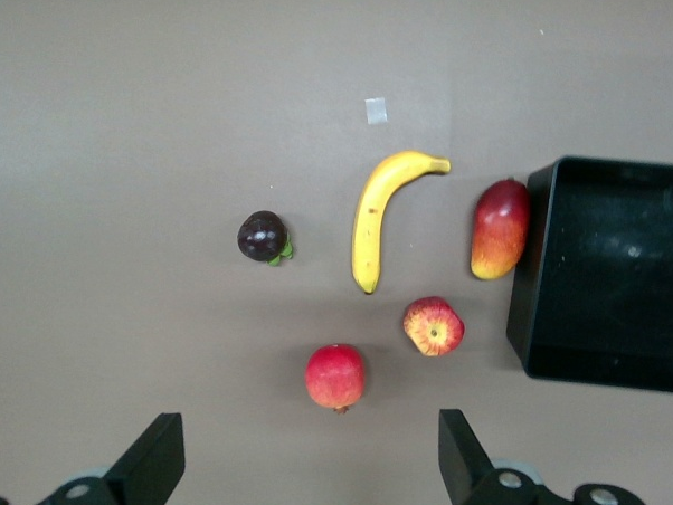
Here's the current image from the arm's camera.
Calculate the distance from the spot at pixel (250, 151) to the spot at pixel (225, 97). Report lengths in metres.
Somewhere around 0.074 metres.

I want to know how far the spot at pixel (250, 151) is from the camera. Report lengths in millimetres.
The camera is 557 millimetres from the spot at pixel (250, 151).

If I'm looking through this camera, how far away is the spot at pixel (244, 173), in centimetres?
The spot at pixel (244, 173) sits about 56.1 centimetres away.

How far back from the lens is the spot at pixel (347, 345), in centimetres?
I'd say 57.8 centimetres.

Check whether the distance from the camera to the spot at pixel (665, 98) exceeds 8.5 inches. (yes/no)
yes

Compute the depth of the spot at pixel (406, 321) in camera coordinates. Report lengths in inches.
It's 20.7 inches away.

